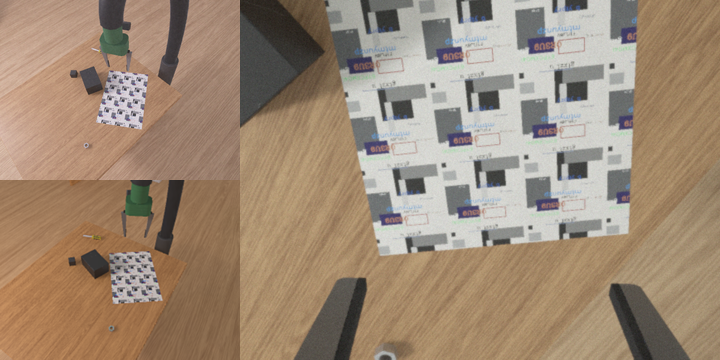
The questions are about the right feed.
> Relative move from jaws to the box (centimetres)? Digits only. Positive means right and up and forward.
-13.6, +2.6, +17.1
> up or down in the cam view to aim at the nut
down
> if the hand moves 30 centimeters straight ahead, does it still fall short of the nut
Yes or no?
No.
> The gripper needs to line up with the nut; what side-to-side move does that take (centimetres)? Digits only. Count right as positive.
-7.6
